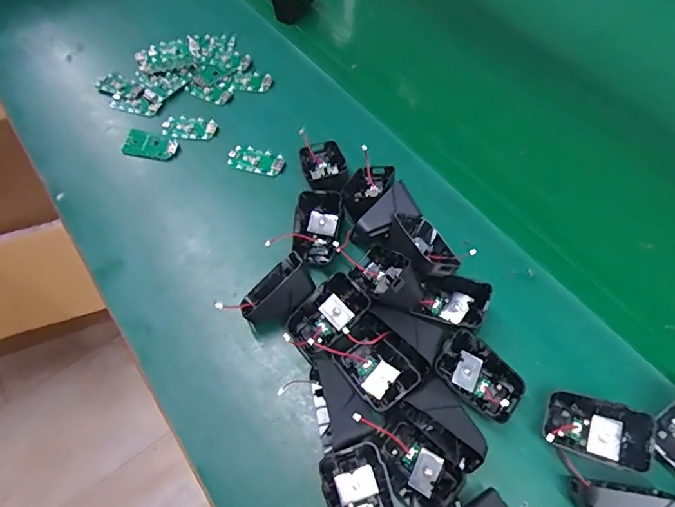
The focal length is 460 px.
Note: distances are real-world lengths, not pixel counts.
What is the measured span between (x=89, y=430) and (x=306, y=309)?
3.349 feet

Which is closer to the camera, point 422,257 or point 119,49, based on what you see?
point 422,257

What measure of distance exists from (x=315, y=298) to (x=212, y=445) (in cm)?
14.4

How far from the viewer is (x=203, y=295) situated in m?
0.44

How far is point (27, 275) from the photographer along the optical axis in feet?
2.82

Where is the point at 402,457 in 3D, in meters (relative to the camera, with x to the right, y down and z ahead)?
(0.049, 0.155, 0.354)

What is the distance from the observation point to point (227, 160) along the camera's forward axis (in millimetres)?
519

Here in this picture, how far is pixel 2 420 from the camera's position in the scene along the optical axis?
1161 mm

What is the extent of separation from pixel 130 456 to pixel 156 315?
86.6cm

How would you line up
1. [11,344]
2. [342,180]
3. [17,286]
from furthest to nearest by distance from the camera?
1. [11,344]
2. [17,286]
3. [342,180]

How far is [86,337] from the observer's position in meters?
1.21

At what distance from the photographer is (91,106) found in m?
0.58

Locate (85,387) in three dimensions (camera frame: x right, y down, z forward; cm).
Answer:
(-64.3, 34.1, 118.2)

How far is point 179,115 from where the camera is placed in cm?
56.5

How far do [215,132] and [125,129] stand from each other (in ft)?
0.37

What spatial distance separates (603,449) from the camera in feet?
1.12

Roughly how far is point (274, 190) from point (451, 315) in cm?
22.1

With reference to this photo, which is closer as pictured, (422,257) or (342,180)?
(422,257)

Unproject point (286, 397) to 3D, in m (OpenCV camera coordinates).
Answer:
(-0.042, 0.118, 0.382)

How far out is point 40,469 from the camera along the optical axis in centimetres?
110.9

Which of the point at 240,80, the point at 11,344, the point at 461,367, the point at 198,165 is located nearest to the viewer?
the point at 461,367

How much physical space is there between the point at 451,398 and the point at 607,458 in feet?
0.38

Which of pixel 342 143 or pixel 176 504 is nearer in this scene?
pixel 342 143
